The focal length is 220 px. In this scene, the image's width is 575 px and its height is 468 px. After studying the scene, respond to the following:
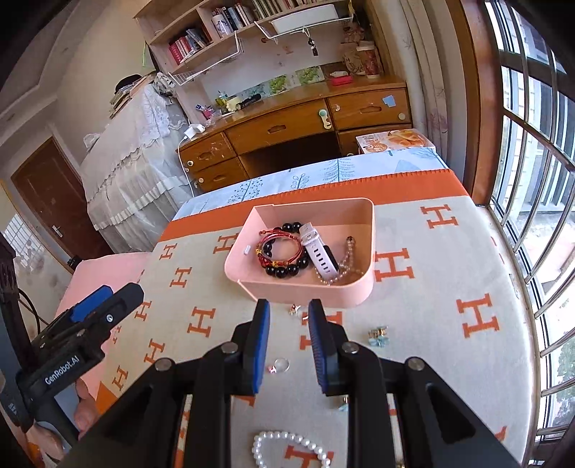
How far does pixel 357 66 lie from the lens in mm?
821

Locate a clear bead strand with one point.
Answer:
(347, 263)

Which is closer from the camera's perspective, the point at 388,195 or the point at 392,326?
the point at 392,326

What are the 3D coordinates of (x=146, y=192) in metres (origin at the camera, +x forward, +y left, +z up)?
(1.163, 0.903, 0.353)

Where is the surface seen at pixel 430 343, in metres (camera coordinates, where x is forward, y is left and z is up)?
(0.164, -0.136, -0.091)

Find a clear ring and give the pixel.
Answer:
(281, 365)

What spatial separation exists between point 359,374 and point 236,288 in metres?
0.258

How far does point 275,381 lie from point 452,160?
99.2 cm

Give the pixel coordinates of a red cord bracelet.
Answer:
(279, 239)

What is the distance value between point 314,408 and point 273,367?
62 millimetres

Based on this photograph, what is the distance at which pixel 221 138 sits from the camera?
0.937 m

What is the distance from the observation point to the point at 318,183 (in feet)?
1.309

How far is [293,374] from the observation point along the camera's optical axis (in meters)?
0.197

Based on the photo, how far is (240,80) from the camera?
1101 millimetres

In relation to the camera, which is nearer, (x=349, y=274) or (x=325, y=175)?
(x=349, y=274)

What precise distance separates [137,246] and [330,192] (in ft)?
6.039

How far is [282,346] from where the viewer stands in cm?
22.3

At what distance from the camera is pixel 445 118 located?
1.914 feet

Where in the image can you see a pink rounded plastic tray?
(252,277)

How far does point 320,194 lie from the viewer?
1.222 ft

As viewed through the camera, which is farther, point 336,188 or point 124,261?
point 124,261

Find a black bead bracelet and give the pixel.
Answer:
(288, 270)

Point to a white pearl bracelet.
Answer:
(284,443)
